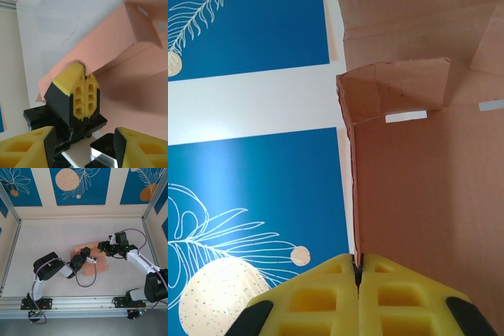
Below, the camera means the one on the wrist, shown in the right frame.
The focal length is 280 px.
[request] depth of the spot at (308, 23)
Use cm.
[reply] 54.2 cm
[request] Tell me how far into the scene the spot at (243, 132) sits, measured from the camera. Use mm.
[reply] 535 mm
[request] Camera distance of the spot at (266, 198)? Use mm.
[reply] 520 mm
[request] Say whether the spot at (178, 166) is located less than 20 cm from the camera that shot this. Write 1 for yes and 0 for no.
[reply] 0
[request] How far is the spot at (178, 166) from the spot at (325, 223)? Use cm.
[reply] 29.8 cm
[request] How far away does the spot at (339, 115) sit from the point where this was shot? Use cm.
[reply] 52.2 cm
